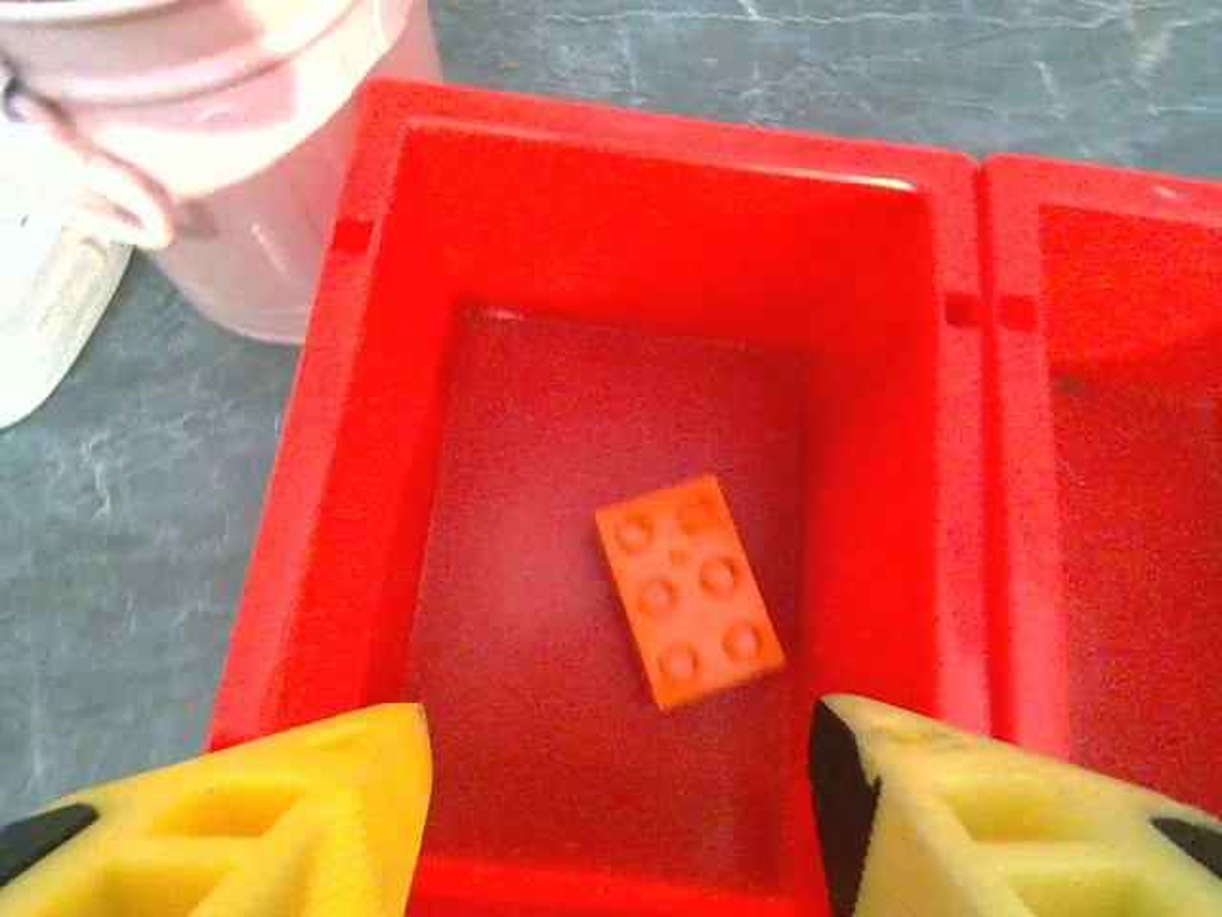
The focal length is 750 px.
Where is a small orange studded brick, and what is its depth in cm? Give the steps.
Pixel: (690, 589)
Edges: (653, 493), (723, 689)
Size in pixels = √((723 − 653)² + (689 − 493)²) = 208 px
Actual size ≈ 4.8 cm
Depth = focal length × actual size ÷ size in pixels = 750 × 4.8 ÷ 208 = 17.3 cm
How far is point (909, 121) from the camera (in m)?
0.241
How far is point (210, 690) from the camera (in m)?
0.187
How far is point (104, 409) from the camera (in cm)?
20.4
